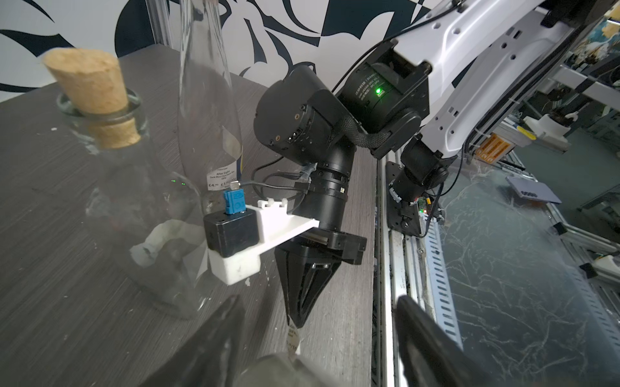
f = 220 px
<question>Left or right: where is the label at [220, 178] relative to the jaws?</question>
<answer>From what I can see, left.</answer>
<question>How much farther forward along the approach axis is the label at [220, 178] than the fingertips in meters?</question>
<answer>0.189 m in the pointing direction.</answer>
<question>How far is the cork at [87, 73] from where the fingertips are in meters?</question>
<answer>Approximately 0.128 m.</answer>
<question>What's the camera depth reading for the bottle at [210, 132] in meters?</question>
<answer>The depth is 0.237 m.</answer>
<question>wrist camera: gripper needs up or down to point at the bottle at [210, 132]?</question>
<answer>Up, in the camera frame.</answer>
